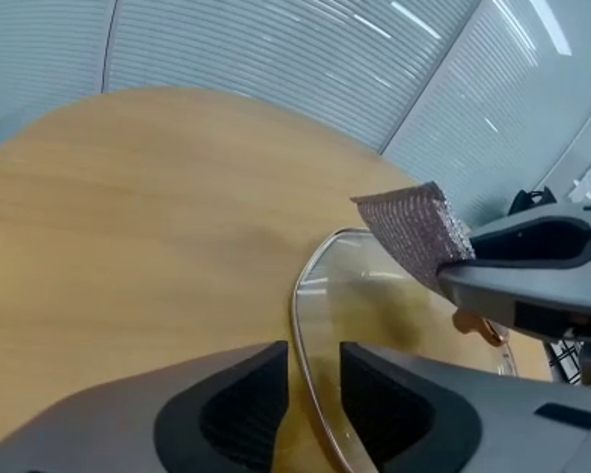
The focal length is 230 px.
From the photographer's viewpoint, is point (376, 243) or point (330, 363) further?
point (376, 243)

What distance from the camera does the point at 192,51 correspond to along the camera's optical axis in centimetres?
54.1

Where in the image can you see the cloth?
(418, 225)

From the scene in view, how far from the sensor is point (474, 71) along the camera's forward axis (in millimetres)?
572

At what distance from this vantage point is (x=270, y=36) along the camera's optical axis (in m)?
0.534

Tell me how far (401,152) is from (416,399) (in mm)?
926

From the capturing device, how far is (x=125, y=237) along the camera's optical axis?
14.9cm

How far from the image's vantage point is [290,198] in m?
0.276

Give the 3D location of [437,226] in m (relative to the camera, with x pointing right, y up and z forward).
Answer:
(0.079, 0.005, 0.112)

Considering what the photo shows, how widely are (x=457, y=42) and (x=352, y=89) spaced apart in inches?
16.58

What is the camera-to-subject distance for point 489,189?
0.935 meters

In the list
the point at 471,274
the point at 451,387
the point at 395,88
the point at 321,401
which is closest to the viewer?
the point at 451,387

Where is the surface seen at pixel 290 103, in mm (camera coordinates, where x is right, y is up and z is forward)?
(-22, 433, 674)

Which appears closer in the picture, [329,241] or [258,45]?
[329,241]

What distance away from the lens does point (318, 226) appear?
0.845 ft

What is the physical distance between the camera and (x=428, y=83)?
62.2cm

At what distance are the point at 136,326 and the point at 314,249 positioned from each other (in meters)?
0.163

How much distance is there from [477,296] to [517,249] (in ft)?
0.167
